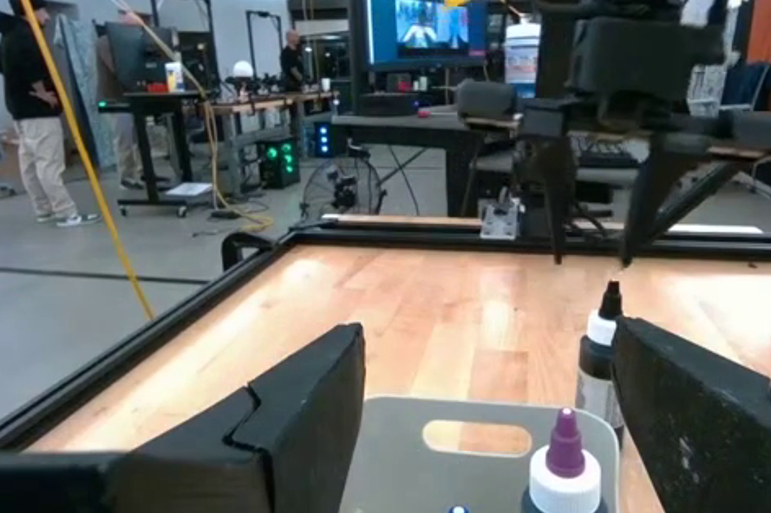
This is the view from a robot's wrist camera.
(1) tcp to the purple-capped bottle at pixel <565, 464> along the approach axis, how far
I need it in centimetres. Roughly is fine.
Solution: about 6 centimetres
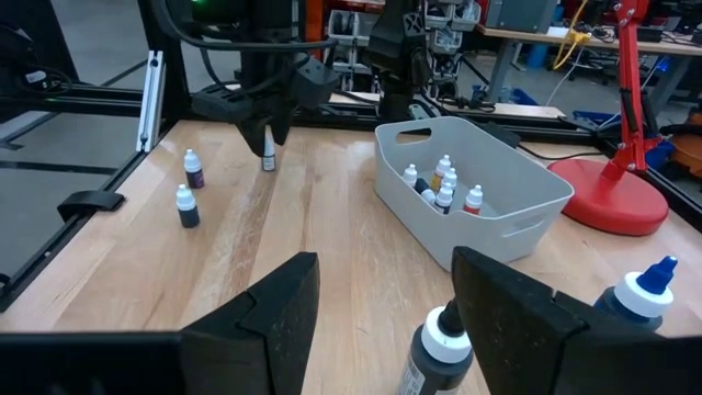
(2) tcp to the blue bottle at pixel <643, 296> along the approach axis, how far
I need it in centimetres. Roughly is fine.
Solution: about 9 centimetres
